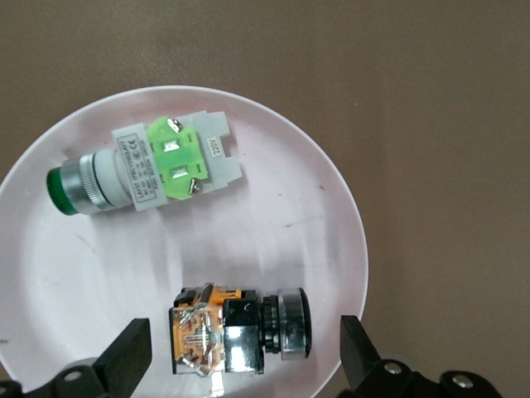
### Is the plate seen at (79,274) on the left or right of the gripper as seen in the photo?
left

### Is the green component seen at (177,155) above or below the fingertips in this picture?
above

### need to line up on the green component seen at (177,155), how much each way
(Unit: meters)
0.03 to the left and 0.08 up

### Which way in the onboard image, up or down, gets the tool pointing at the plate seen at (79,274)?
up

